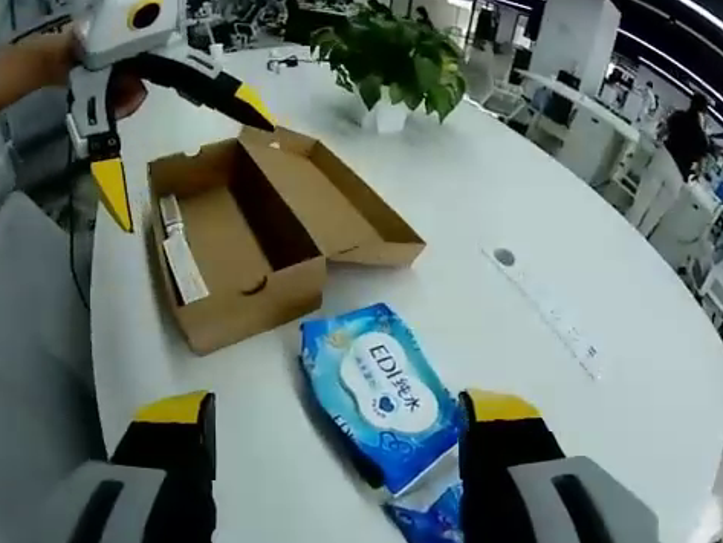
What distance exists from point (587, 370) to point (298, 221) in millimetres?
441

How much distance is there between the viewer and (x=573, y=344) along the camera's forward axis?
391 millimetres

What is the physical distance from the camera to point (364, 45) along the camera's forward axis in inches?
20.81

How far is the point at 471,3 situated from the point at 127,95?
6827 millimetres

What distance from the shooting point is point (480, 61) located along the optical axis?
4.575 metres

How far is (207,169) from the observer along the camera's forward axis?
1.487 ft

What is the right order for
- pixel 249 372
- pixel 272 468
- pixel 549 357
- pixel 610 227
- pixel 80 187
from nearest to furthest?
pixel 272 468, pixel 249 372, pixel 549 357, pixel 610 227, pixel 80 187

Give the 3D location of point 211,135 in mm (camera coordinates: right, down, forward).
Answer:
(-340, -311, 635)

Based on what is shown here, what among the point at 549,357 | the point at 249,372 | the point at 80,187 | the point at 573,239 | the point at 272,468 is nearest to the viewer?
the point at 272,468

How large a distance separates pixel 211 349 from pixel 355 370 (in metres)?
0.155

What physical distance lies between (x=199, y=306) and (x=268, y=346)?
0.330 feet

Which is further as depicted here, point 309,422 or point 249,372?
point 249,372

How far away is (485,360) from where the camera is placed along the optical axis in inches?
14.26

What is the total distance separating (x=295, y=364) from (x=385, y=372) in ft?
0.320

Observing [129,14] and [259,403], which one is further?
[259,403]

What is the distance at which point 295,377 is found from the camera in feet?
1.041

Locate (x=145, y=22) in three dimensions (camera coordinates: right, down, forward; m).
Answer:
(-0.143, -0.168, 0.131)

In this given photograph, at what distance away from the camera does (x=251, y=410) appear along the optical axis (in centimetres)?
28.4

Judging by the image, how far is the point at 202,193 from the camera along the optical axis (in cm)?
47.9

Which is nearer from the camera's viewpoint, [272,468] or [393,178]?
[272,468]

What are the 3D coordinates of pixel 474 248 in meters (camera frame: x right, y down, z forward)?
(0.181, -0.035, 0.493)

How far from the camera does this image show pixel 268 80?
95.1 cm

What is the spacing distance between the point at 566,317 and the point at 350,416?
36.9 cm
